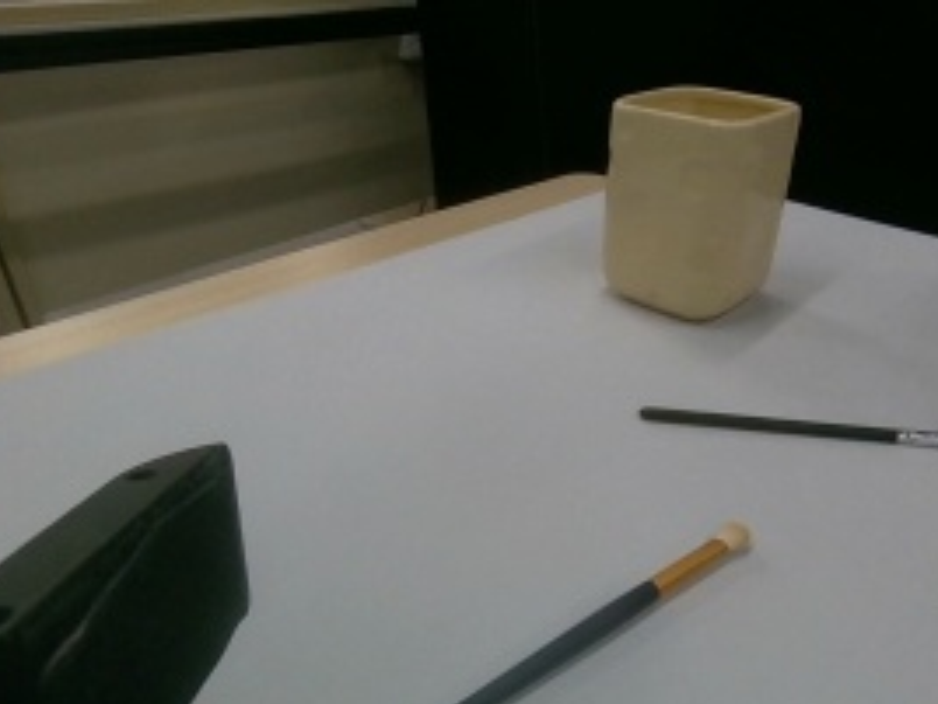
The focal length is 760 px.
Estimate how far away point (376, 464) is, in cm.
31.6
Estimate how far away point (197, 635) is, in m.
0.078
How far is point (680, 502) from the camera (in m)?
0.299
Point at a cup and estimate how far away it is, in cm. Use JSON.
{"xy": [701, 141], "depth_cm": 37.5}
